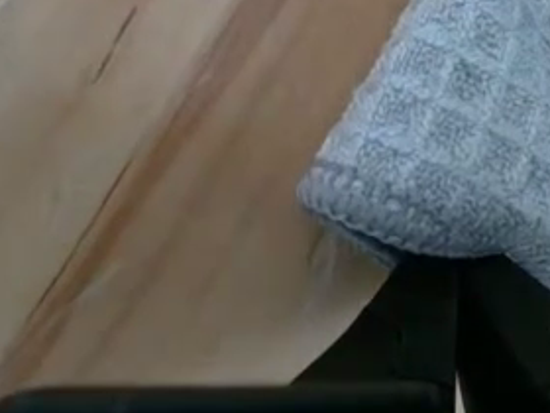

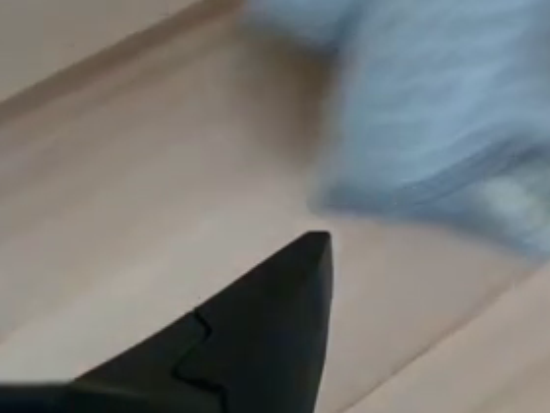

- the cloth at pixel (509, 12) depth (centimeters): 12.4
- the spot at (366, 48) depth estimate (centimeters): 12.6
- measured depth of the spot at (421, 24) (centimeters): 12.2
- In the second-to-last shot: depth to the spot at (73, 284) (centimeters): 8.6
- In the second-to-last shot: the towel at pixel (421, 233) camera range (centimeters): 8.8
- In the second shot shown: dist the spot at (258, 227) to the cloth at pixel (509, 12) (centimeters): 7.8
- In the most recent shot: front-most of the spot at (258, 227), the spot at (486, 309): spot at (258, 227)
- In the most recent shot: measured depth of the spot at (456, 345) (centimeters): 21.5
